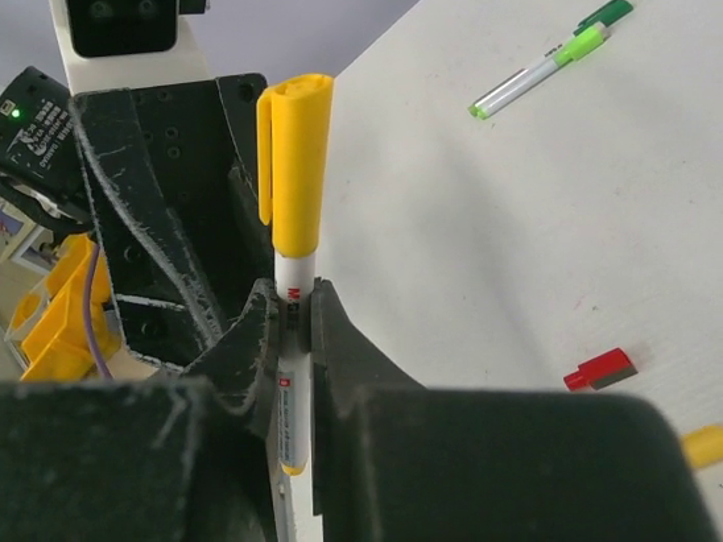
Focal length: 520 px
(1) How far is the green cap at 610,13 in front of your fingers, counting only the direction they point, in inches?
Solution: 11.8 in ahead.
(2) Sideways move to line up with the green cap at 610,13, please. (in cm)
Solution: 24.0 cm to the right to line up with the green cap at 610,13.
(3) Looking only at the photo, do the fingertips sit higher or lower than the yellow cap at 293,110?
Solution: In the photo, the fingertips appear lower than the yellow cap at 293,110.
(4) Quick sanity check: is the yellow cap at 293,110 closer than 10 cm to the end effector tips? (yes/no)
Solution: yes
